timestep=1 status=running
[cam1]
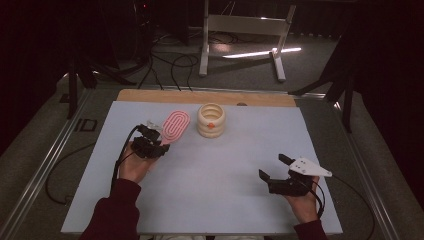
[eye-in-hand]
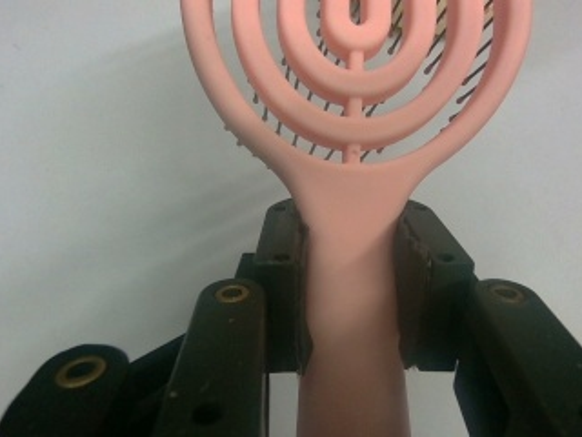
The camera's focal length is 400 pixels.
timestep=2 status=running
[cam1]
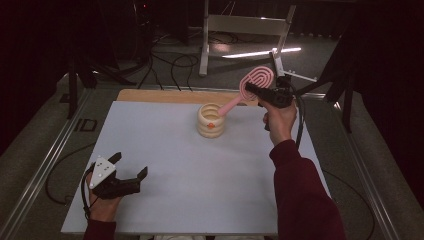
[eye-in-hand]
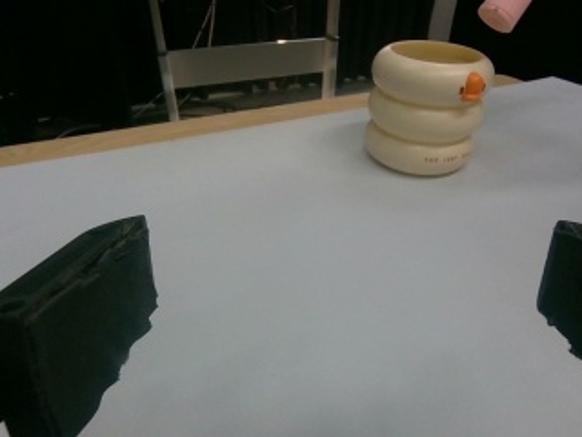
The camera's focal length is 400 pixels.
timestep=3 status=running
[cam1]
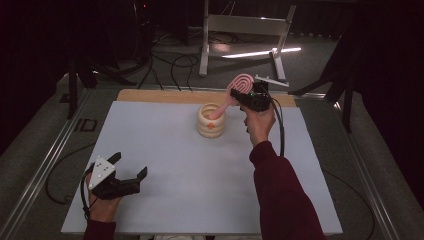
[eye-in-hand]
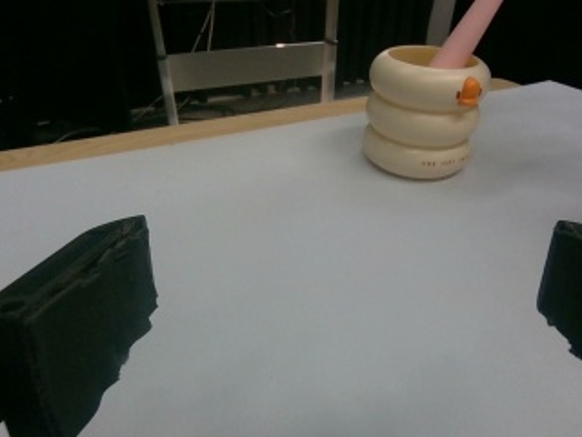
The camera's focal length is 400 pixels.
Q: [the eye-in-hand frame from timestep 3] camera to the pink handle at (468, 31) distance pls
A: 324mm.
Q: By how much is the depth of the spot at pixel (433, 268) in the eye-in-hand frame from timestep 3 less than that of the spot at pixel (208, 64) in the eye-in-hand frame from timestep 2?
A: 1419mm.
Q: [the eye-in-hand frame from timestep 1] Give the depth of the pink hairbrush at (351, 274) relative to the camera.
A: 75mm.
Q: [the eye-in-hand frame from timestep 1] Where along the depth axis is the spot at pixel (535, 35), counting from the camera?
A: 221mm.
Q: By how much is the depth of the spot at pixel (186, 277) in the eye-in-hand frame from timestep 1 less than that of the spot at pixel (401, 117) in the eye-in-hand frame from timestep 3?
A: 152mm.
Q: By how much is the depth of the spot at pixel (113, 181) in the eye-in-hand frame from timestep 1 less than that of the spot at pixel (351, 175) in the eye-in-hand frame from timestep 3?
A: 174mm.
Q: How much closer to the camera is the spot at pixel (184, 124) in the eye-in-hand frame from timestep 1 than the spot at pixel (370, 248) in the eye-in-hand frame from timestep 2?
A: 73mm.
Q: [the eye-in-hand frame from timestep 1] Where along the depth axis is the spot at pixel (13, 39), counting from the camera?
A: 221mm.
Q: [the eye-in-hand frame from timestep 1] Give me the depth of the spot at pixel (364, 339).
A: 74mm.
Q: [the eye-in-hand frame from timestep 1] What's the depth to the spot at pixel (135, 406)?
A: 63mm.
